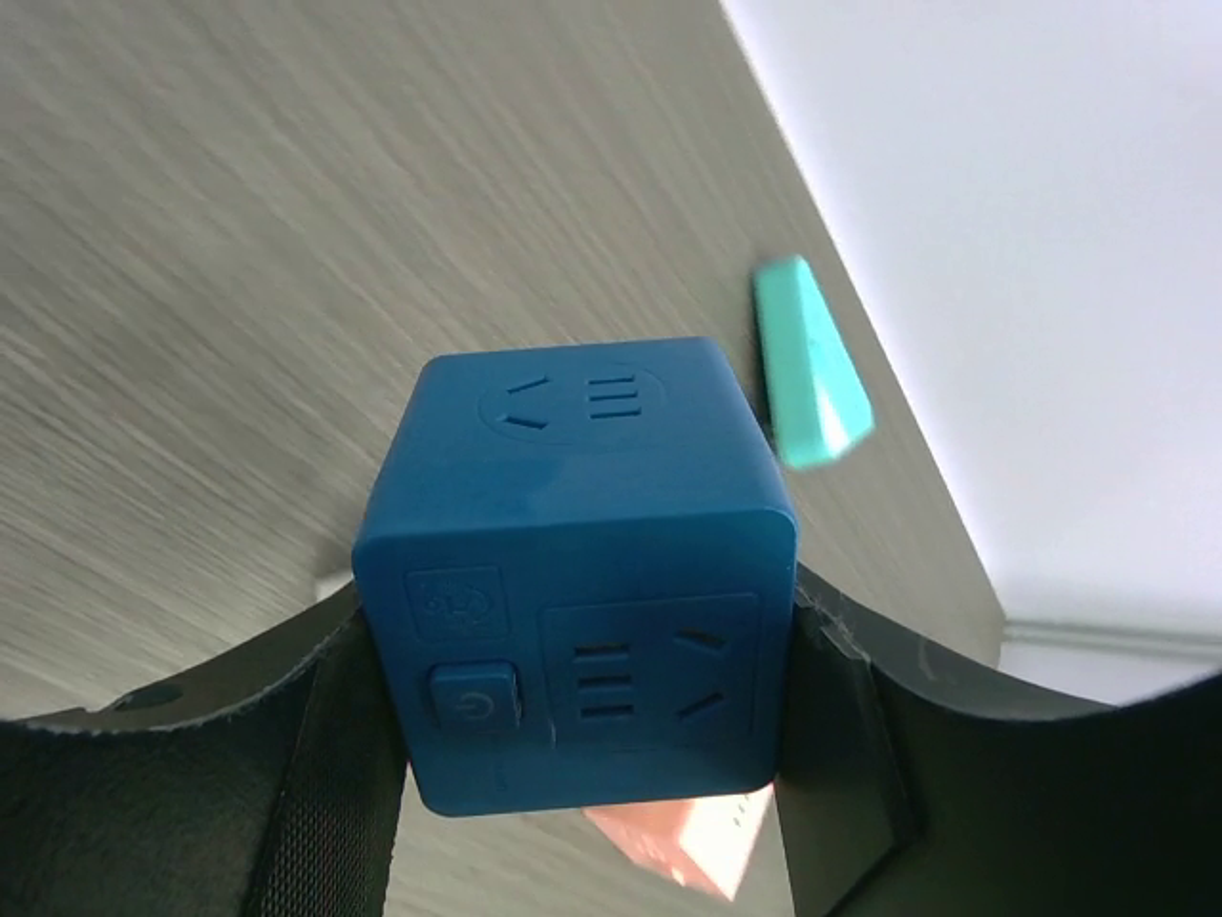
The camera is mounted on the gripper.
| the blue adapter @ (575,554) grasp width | 5.6 centimetres. |
